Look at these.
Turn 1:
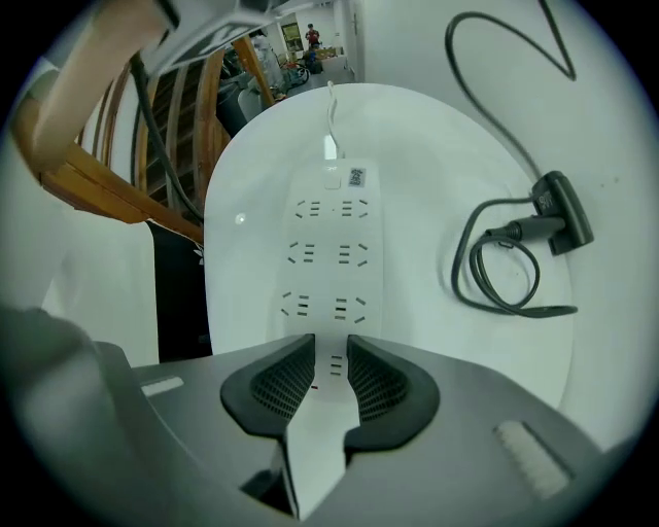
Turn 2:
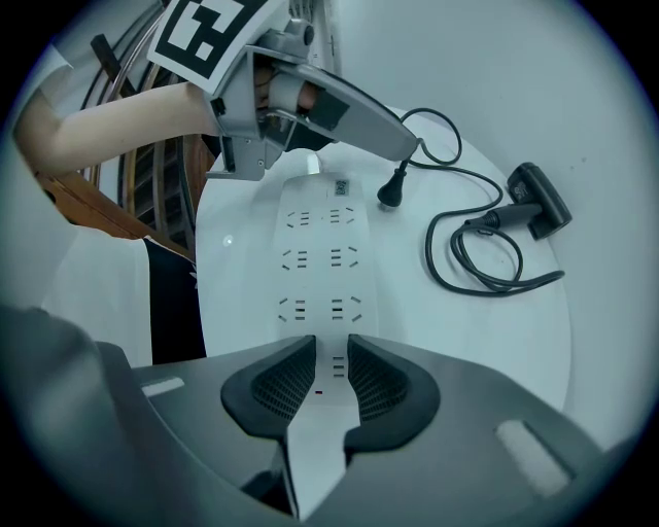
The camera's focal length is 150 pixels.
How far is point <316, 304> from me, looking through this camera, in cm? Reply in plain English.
Roughly 12.3 centimetres.
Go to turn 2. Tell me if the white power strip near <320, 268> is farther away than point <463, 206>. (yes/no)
No
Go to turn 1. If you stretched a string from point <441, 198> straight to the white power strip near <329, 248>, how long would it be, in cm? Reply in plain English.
It's about 14.6 centimetres.
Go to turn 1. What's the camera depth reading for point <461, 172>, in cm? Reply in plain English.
16.0 centimetres, roughly.
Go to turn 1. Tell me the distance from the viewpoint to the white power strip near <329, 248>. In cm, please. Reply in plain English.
Approximately 13.0 centimetres.
